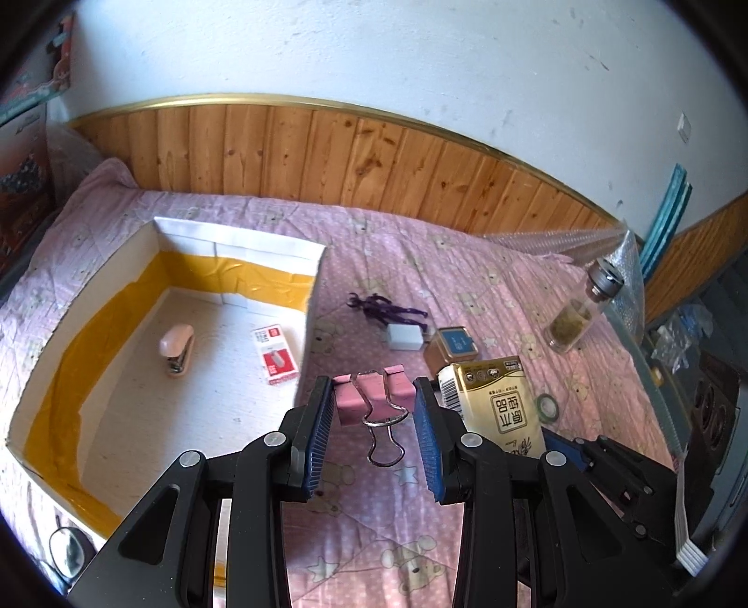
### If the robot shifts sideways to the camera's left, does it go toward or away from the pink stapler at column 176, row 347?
toward

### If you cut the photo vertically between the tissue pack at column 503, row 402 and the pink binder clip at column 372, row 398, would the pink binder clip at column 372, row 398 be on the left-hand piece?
yes

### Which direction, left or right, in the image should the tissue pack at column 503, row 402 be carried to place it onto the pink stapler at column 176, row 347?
left

